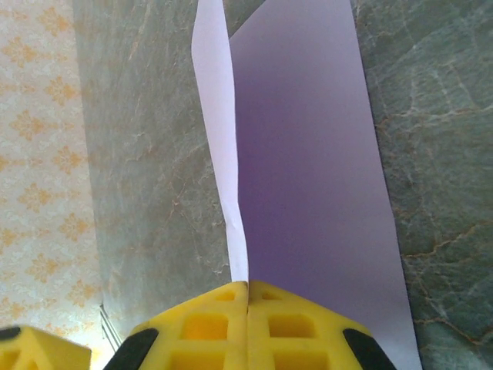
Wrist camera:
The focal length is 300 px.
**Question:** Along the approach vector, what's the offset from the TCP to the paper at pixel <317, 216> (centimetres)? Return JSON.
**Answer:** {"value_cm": 3.2}

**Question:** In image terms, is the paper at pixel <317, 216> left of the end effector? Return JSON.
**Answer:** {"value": false}

